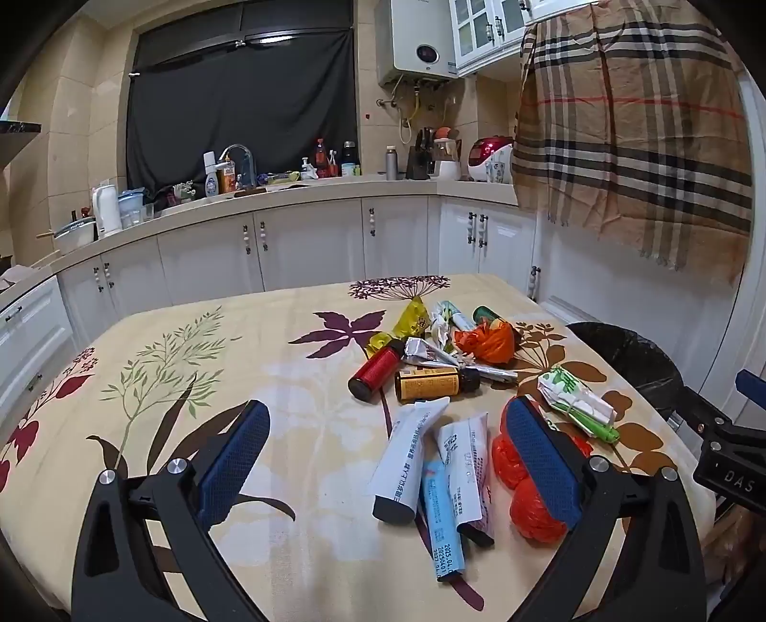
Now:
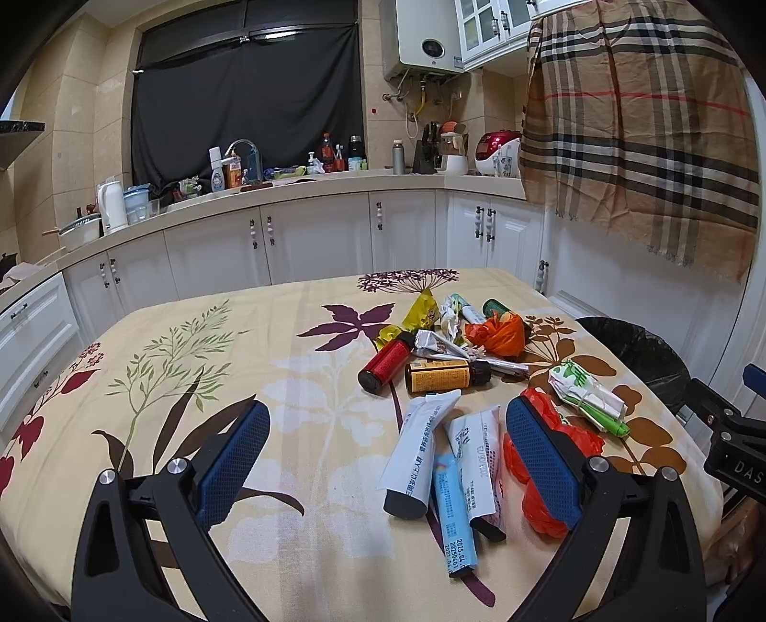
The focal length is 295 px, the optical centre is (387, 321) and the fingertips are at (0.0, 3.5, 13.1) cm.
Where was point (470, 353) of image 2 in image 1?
[459, 361]
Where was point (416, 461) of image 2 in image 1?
[404, 468]
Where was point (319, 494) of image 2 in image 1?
[309, 499]
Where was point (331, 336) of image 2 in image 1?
[322, 343]
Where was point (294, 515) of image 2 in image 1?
[285, 520]
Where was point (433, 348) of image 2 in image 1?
[423, 355]
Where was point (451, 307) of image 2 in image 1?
[441, 314]
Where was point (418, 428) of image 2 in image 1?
[407, 435]
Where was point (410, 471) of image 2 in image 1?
[398, 477]
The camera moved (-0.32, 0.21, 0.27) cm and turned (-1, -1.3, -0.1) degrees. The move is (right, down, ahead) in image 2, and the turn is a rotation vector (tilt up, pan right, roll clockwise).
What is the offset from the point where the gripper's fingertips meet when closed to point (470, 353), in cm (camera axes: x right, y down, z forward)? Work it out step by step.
Match in image 1: (459, 361)
Lens distortion: small
Without the rotation = (459, 361) rotated by (1, 1.3, 0.1) degrees = (466, 356)
Parallax in x = 466 - 470 = -4 px, too small to triangulate
Depth ≈ 25.9 cm
Right of the camera ≈ 7.6 cm
Down from the camera ≈ 3.0 cm
Offset = (right, down, depth) - fingertips = (7.6, 3.0, 25.9) - (0.0, 3.5, 13.1) = (7.6, -0.5, 12.8) cm
Between the fingers? no
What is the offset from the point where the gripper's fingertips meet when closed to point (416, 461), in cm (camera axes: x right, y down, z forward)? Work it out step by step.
Match in image 1: (404, 468)
Lens distortion: small
Without the rotation = (404, 468) rotated by (1, 1.3, 0.1) degrees = (410, 462)
Parallax in x = 410 - 416 = -6 px, too small to triangulate
Depth ≈ 14.5 cm
Right of the camera ≈ 1.6 cm
Down from the camera ≈ 7.5 cm
Offset = (right, down, depth) - fingertips = (1.6, 7.5, 14.5) - (0.0, 3.5, 13.1) = (1.6, 4.0, 1.4) cm
Between the fingers? no
